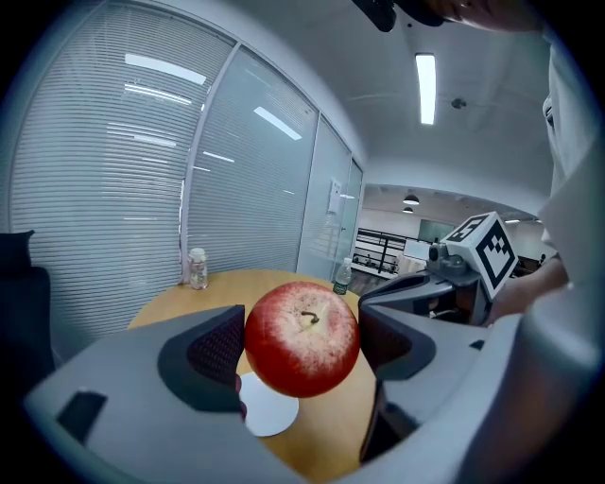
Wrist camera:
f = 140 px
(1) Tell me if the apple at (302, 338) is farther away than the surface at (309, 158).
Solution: no
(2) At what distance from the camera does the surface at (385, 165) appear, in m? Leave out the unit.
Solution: 2.94
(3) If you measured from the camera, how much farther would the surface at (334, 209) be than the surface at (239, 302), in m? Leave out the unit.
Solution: 1.54
